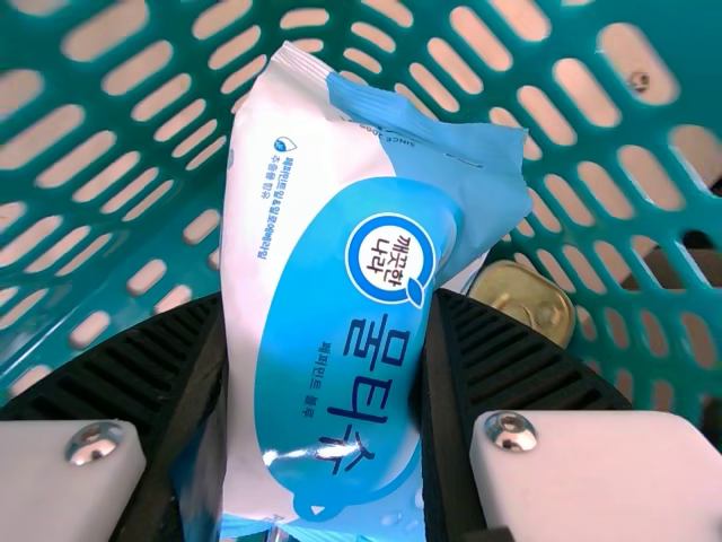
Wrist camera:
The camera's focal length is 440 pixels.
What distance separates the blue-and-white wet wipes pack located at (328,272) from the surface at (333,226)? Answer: About 1.1 centimeters.
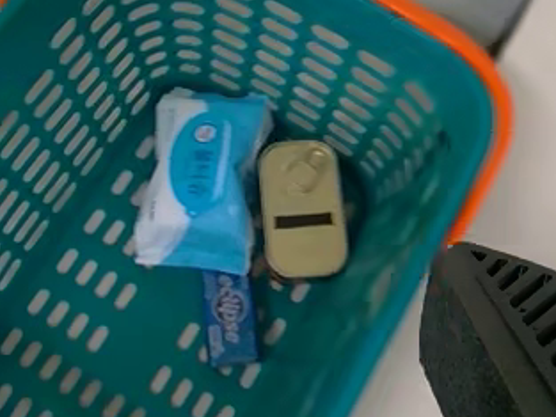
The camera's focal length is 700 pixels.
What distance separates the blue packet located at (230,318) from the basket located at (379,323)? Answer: About 18.9 centimeters.
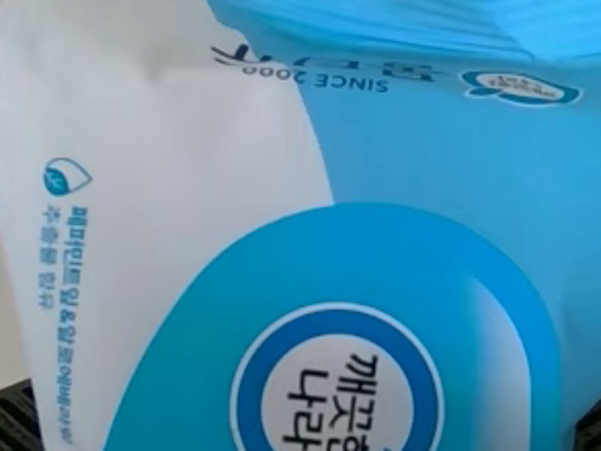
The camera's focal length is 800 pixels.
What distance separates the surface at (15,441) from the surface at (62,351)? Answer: About 2.6 centimeters.
